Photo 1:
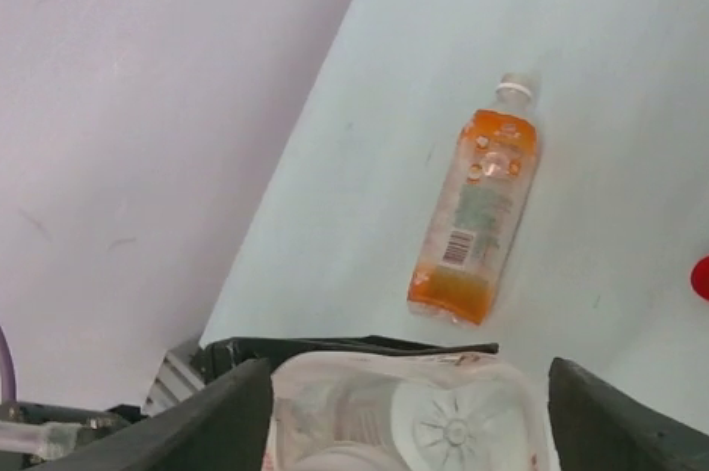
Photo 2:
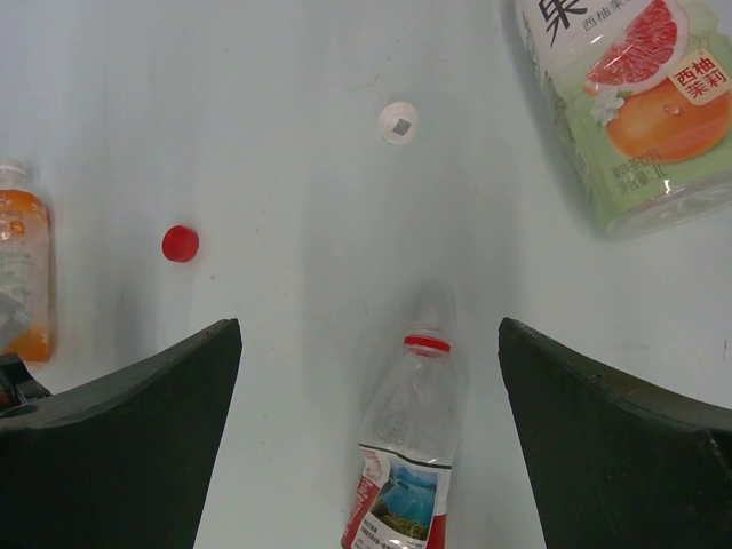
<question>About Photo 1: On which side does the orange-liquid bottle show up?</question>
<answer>Right</answer>
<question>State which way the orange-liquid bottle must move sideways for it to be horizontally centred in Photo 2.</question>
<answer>Right</answer>
